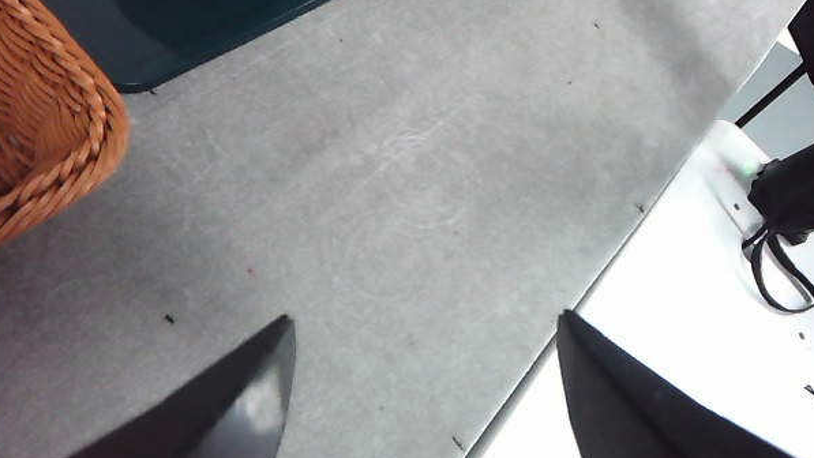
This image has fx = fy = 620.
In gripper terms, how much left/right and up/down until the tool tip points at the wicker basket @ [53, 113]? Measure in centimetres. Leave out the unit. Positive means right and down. [-16.2, -0.5]
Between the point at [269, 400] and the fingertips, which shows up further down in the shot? the point at [269, 400]
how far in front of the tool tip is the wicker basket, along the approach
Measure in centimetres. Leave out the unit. 15.6
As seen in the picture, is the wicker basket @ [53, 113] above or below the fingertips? above
